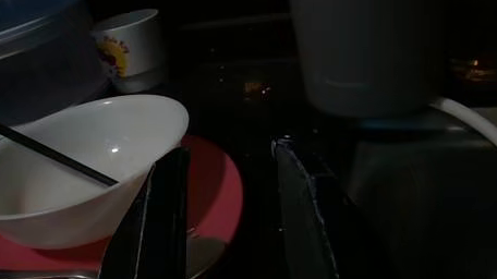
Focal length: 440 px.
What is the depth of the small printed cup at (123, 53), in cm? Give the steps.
Real size ≈ 7.1 cm
Edge pixels: (102, 59), (162, 44)
Apparent size = √((162 − 102)² + (59 − 44)²) = 62 px
Depth = focal length × real size ÷ apparent size = 440 × 7.1 ÷ 62 = 50.4 cm
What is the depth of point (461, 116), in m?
0.335
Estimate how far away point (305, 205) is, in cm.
8.2
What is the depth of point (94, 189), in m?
0.307
